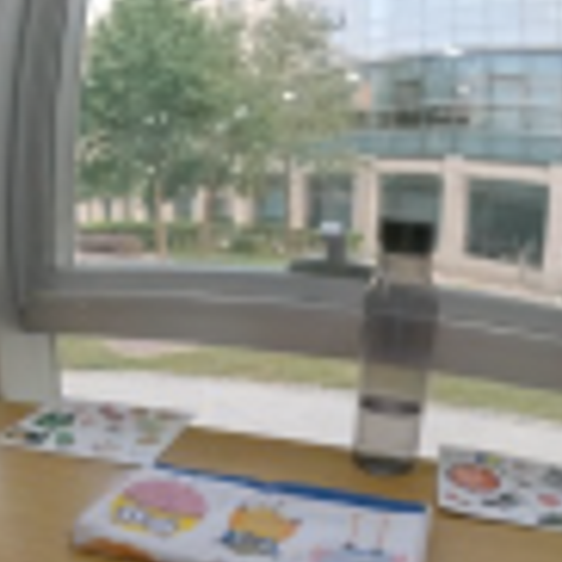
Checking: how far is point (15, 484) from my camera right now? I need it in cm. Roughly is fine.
37 centimeters

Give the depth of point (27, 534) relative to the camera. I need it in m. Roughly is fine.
0.31 meters

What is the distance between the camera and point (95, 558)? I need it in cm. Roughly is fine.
29 centimeters

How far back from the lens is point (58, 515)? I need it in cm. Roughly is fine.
33 centimeters

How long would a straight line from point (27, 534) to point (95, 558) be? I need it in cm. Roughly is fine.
6 centimeters

